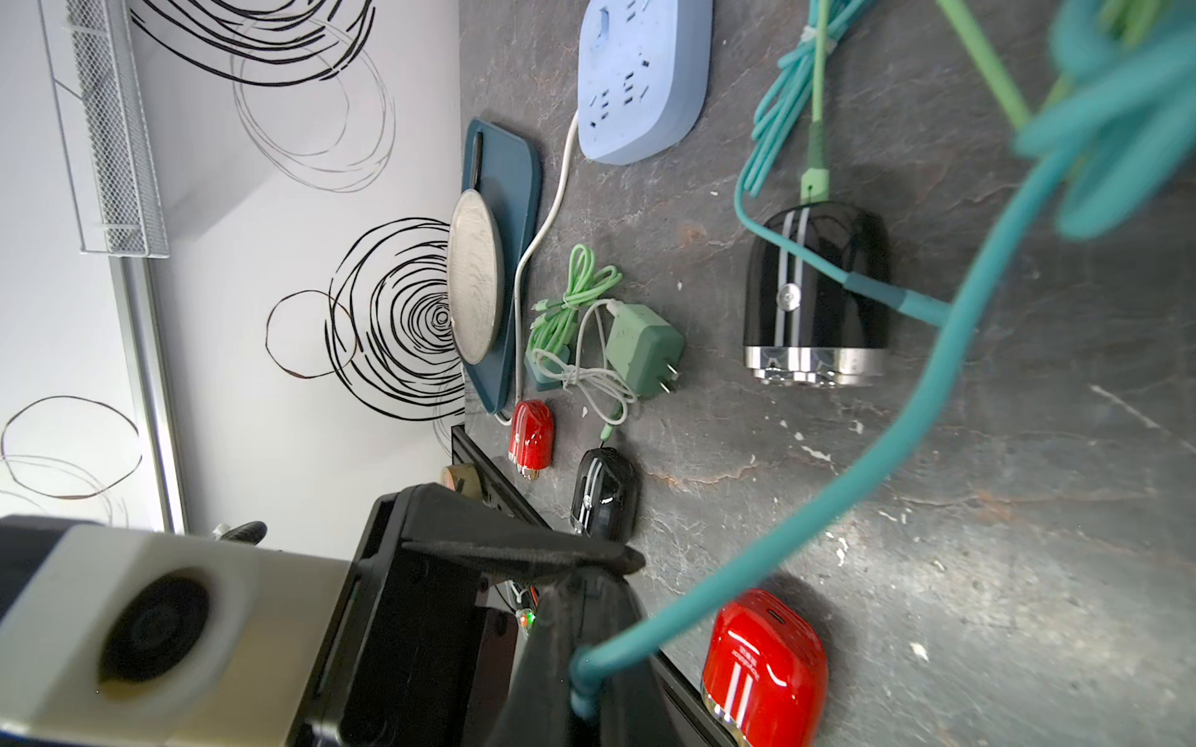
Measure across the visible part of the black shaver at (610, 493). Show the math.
Physical span ≈ 4.8 cm
Edge pixels: (575, 487), (637, 499)
Span in pixels = sqrt((637 - 575)^2 + (499 - 487)^2) = 63 px
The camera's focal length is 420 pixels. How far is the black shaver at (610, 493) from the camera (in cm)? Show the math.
Distance from the camera = focal length * physical span / span in pixels = 420 * 4.8 / 63 = 32.0 cm
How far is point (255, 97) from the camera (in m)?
0.545
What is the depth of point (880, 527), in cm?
17.6
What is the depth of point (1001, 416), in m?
0.142
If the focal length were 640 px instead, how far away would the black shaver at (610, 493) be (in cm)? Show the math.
Distance from the camera = focal length * physical span / span in pixels = 640 * 4.8 / 63 = 48.8 cm
